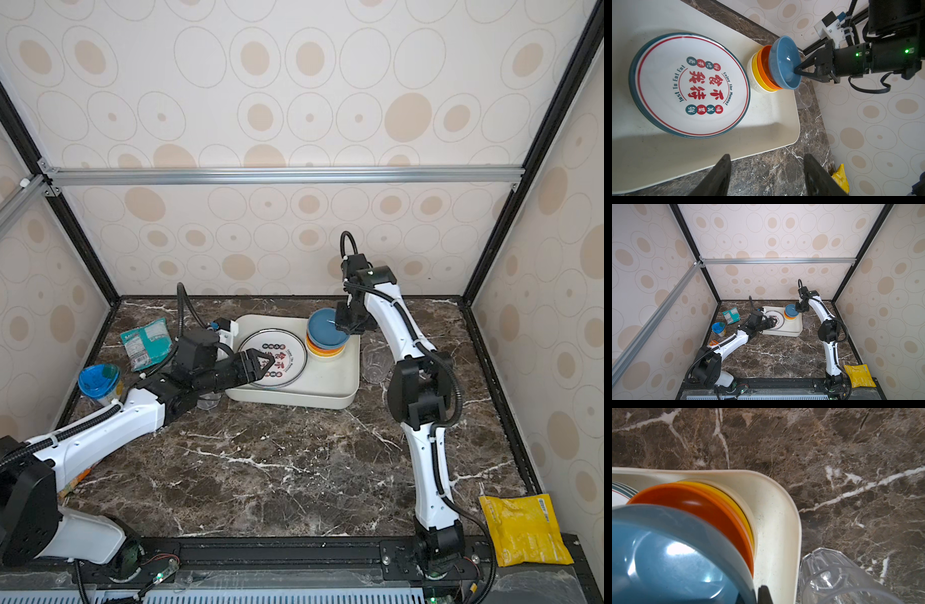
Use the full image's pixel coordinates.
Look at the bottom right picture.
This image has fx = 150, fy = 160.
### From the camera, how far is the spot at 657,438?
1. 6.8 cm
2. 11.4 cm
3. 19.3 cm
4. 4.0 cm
3

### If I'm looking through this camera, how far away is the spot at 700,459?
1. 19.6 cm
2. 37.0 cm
1

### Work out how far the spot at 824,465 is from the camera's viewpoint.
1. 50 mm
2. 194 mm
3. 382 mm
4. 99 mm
2

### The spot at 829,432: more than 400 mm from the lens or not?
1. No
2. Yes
1

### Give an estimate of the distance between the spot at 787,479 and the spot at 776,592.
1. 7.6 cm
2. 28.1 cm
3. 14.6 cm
3

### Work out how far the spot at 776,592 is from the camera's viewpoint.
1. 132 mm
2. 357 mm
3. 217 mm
3

